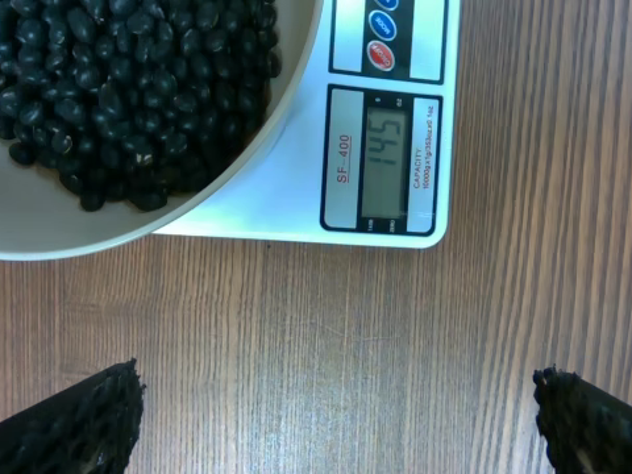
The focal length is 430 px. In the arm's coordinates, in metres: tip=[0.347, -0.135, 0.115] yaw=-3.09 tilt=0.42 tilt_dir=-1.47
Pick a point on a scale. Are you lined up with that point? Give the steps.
Scale: at (346, 186)
Where the gripper would land: (352, 296)
Offset right in the image ~ -0.003 m
Offset up in the image ~ 0.054 m
Image right, in the arm's axes = (cos(yaw), sin(yaw)) = (cos(-3.09), sin(-3.09)) = (-0.999, -0.052)
Image up, in the arm's axes = (-sin(yaw), cos(yaw)) = (0.052, -0.999)
Move = offset right * image right + offset up * image up = -0.003 * (-0.999, -0.052) + 0.054 * (0.052, -0.999) = (0.006, -0.054) m
Target = tip + move = (0.347, -0.135) + (0.006, -0.054) = (0.353, -0.189) m
Length of the move = sqrt(0.006**2 + (-0.054)**2) = 0.054 m
Lined up (within 0.02 m)? 0.054 >= 0.02, so no
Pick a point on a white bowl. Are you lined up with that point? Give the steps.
White bowl: at (4, 216)
Where the gripper would land: (352, 296)
Offset right in the image ~ -0.119 m
Offset up in the image ~ 0.038 m
Image right, in the arm's axes = (cos(yaw), sin(yaw)) = (cos(-3.09), sin(-3.09)) = (-0.999, -0.052)
Image up, in the arm's axes = (-sin(yaw), cos(yaw)) = (0.052, -0.999)
Move = offset right * image right + offset up * image up = -0.119 * (-0.999, -0.052) + 0.038 * (0.052, -0.999) = (0.121, -0.032) m
Target = tip + move = (0.347, -0.135) + (0.121, -0.032) = (0.468, -0.167) m
Length of the move = sqrt(0.121**2 + (-0.032)**2) = 0.125 m
Lined up (within 0.02 m)? 0.125 >= 0.02, so no
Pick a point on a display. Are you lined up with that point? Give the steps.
Display: at (382, 206)
Where the gripper would land: (352, 296)
Offset right in the image ~ 0.013 m
Offset up in the image ~ 0.045 m
Image right, in the arm's axes = (cos(yaw), sin(yaw)) = (cos(-3.09), sin(-3.09)) = (-0.999, -0.052)
Image up, in the arm's axes = (-sin(yaw), cos(yaw)) = (0.052, -0.999)
Move = offset right * image right + offset up * image up = 0.013 * (-0.999, -0.052) + 0.045 * (0.052, -0.999) = (-0.011, -0.046) m
Target = tip + move = (0.347, -0.135) + (-0.011, -0.046) = (0.336, -0.181) m
Length of the move = sqrt((-0.011)**2 + (-0.046)**2) = 0.047 m
Lined up (within 0.02 m)? 0.047 >= 0.02, so no
